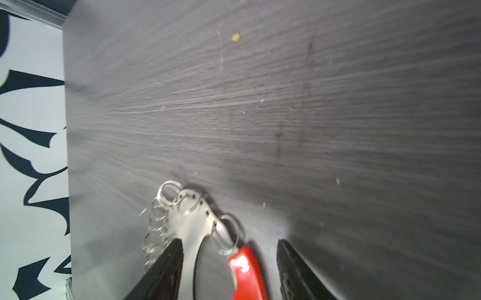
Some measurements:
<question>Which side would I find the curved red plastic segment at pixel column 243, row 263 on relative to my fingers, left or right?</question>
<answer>Right!</answer>
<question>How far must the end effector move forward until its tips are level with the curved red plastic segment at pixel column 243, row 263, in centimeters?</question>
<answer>1cm ahead.</answer>
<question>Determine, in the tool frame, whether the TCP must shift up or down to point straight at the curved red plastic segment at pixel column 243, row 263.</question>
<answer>Move the gripper down.</answer>
